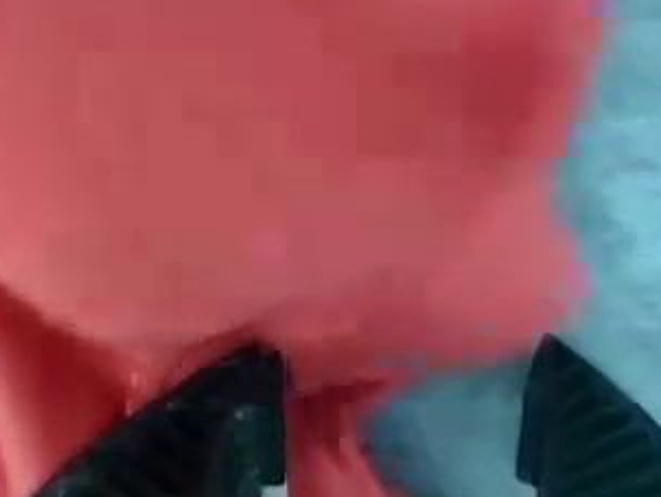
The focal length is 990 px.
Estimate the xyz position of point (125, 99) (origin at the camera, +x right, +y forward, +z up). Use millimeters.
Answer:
(-23, 111, 16)

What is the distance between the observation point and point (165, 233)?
12.1 centimetres

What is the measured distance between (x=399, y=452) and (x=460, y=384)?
1.5 centimetres

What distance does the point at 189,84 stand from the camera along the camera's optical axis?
0.357ft

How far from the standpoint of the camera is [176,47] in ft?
0.349

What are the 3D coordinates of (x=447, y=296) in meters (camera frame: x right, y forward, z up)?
(0.014, 0.121, -0.006)

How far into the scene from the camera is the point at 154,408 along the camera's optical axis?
117 millimetres

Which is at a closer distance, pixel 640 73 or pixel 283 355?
pixel 640 73

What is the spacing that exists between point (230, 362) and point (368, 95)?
0.041 meters

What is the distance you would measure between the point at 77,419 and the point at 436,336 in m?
0.051

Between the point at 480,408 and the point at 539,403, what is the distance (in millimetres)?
16

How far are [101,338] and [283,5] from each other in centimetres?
5.4

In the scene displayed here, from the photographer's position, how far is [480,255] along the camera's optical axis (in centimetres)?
11.7

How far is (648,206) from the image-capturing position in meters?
0.113

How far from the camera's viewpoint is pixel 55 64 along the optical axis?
0.109 meters

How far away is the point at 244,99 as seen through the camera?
109mm

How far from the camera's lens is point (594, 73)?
0.106m

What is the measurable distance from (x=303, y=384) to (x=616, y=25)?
2.43 inches

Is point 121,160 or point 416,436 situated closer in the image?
point 121,160

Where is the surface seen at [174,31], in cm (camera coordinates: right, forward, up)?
(-1.7, 10.5, 2.3)
